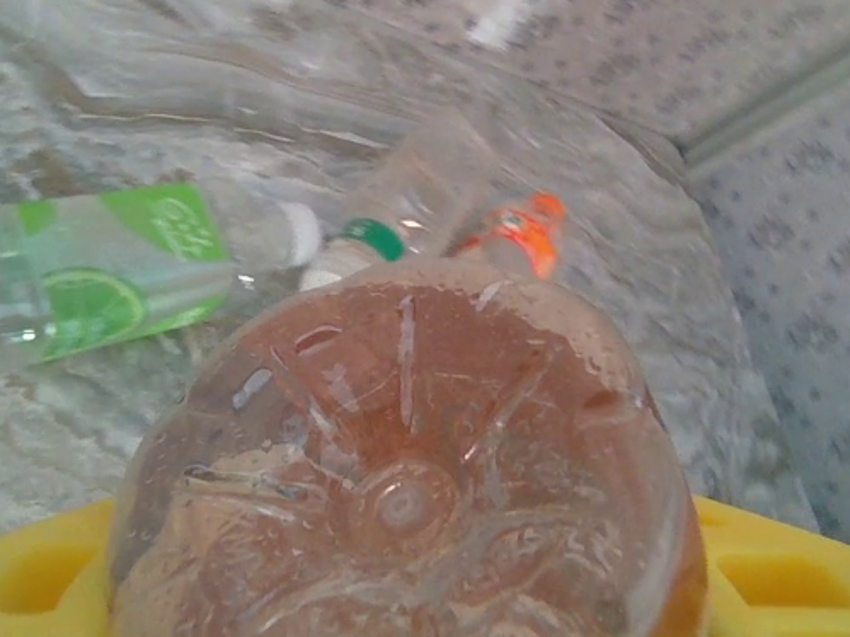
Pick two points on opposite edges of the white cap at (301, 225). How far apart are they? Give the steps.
Actual size ≈ 2.9 cm
Edges: (298, 203), (308, 260)
Size in the image = sqrt((308 - 298)^2 + (260 - 203)^2) = 58 px
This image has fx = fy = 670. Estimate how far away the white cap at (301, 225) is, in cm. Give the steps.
Depth = focal length * actual size / size in the image = 670 * 2.9 / 58 = 33.5 cm
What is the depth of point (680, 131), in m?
0.777
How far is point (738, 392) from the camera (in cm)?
60.6
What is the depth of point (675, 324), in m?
0.588
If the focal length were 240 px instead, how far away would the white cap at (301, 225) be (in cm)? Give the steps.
Depth = focal length * actual size / size in the image = 240 * 2.9 / 58 = 12.0 cm
